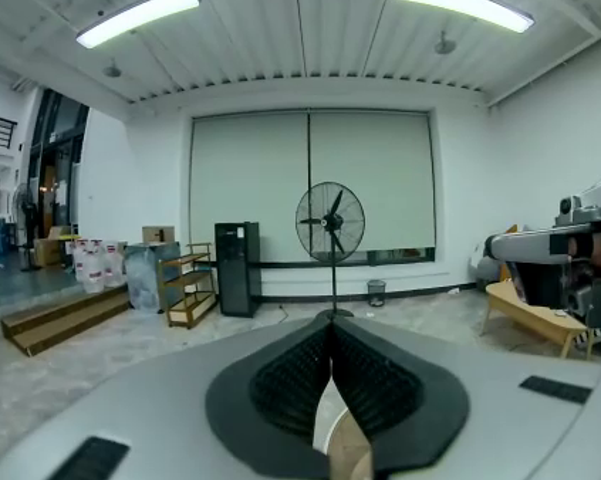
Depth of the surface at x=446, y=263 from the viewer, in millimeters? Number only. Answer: 2495
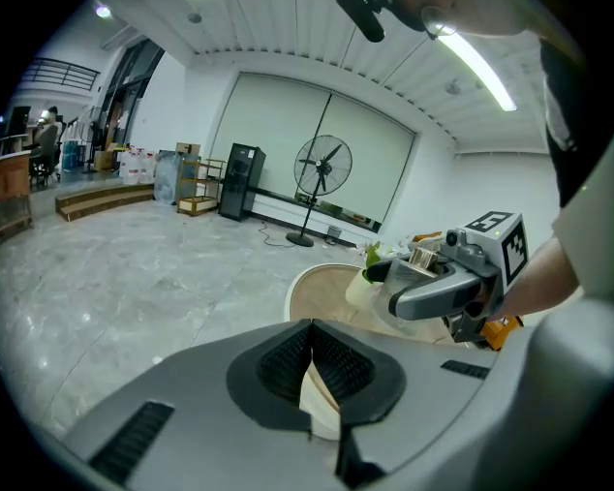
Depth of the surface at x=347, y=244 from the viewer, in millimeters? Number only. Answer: 2628
